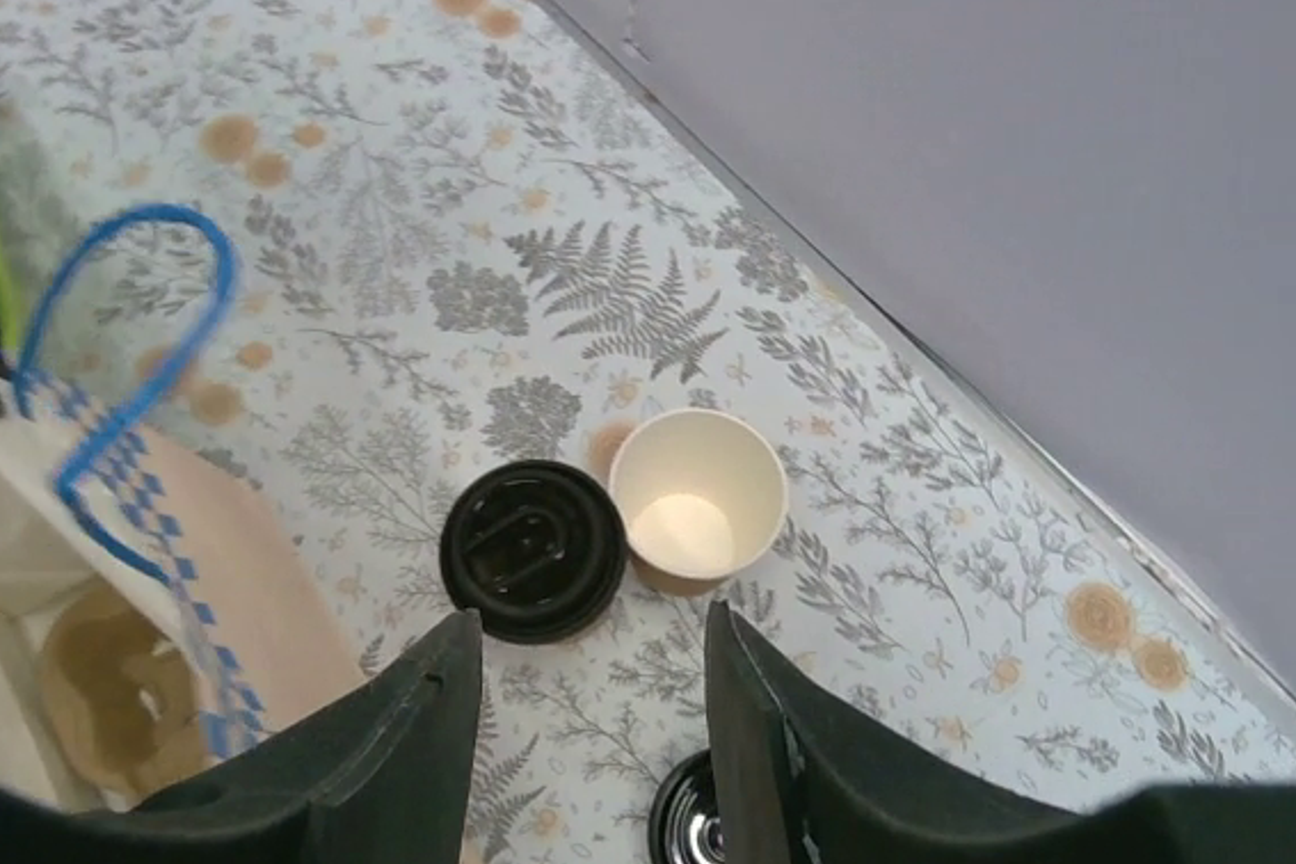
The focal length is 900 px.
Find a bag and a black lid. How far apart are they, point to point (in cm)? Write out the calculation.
Bag: at (101, 618), depth ≈ 44.9 cm
Black lid: at (533, 549), depth ≈ 41.3 cm
Difference in the image plane ≈ 22.4 cm
Depth difference = 44.9 - 41.3 = 3.6 cm
Total distance = sqrt(difference in the image plane^2 + depth difference^2) = sqrt(22.4^2 + 3.6^2) = 22.7 cm
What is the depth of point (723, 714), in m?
0.13
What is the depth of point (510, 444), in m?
0.54
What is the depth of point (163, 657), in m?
0.45
